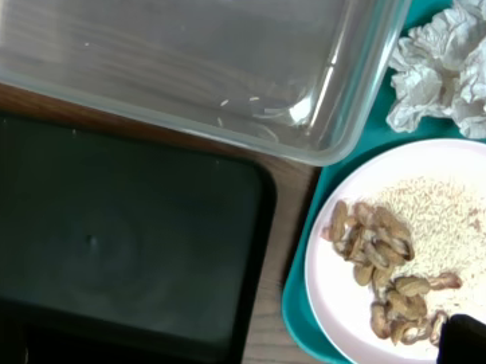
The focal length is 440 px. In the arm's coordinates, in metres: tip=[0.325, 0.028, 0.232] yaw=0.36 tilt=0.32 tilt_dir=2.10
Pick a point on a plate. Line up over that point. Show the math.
Plate: pixel (463, 161)
Where the gripper would land: (250, 179)
Offset right in the picture: about 0.150 m
Offset up in the picture: about 0.017 m
Picture right, in the arm's axes = (cos(yaw), sin(yaw)) = (cos(0.36), sin(0.36)) = (0.936, 0.352)
Picture up, in the arm's axes = (-sin(yaw), cos(yaw)) = (-0.352, 0.936)
Move = offset right * picture right + offset up * picture up = 0.150 * (0.936, 0.352) + 0.017 * (-0.352, 0.936) = (0.134, 0.069) m
New position = tip + move = (0.325, 0.028) + (0.134, 0.069) = (0.459, 0.097) m
Distance to move = sqrt(0.134^2 + 0.069^2) = 0.151 m
Lined up already (within 0.02 m)? 0.151 >= 0.02, so no
